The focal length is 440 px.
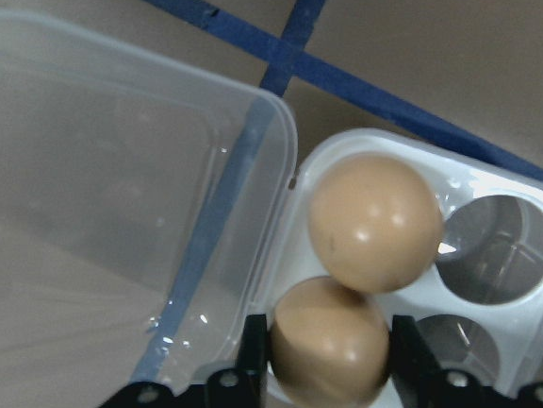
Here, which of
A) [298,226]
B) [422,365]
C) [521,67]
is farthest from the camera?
[521,67]

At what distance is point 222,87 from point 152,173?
1.79 inches

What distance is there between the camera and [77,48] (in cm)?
17.3

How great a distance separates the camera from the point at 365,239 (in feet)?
0.39

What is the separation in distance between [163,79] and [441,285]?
130mm

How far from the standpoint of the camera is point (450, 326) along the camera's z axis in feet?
0.53

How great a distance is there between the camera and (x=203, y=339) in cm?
19.4

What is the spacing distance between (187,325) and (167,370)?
0.081 feet

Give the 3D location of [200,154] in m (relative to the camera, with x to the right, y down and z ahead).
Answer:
(-0.029, -0.020, 0.178)

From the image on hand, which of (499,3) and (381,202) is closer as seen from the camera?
(381,202)

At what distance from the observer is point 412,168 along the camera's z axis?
0.430 ft

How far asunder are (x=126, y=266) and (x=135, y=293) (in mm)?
12

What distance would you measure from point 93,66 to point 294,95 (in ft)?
0.26

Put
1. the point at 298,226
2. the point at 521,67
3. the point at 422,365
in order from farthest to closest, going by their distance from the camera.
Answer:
the point at 521,67 > the point at 298,226 > the point at 422,365

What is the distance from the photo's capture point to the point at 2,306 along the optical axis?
196 millimetres

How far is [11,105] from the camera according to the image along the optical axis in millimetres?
178

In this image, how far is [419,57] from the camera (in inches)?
6.50

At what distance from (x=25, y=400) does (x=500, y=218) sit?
0.22 meters

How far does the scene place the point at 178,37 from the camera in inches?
6.65

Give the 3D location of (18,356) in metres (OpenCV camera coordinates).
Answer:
(-0.114, 0.069, 0.201)

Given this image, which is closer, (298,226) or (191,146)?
(298,226)

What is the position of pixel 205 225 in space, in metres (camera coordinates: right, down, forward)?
(-0.028, 0.009, 0.184)

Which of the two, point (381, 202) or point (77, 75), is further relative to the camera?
point (77, 75)
